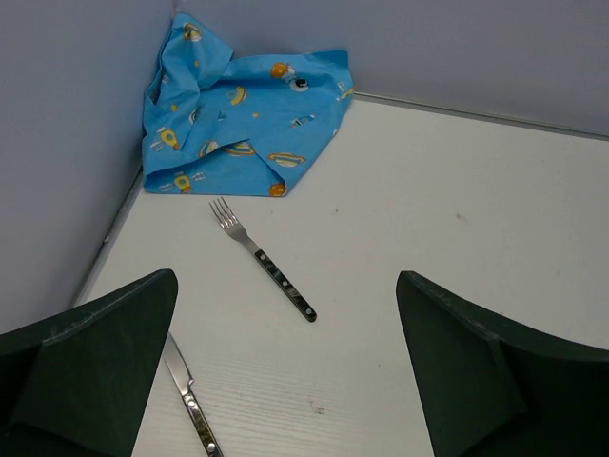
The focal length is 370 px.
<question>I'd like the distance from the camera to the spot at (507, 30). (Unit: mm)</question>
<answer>About 613 millimeters from the camera.</answer>
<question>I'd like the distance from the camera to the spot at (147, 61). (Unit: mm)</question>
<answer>About 571 millimeters from the camera.</answer>
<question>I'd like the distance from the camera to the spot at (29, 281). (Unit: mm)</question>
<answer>About 384 millimeters from the camera.</answer>
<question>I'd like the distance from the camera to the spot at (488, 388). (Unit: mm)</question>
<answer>About 78 millimeters from the camera.</answer>
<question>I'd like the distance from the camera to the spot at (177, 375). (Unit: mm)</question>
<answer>About 394 millimeters from the camera.</answer>
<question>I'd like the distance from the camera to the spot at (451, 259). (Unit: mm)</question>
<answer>About 511 millimeters from the camera.</answer>
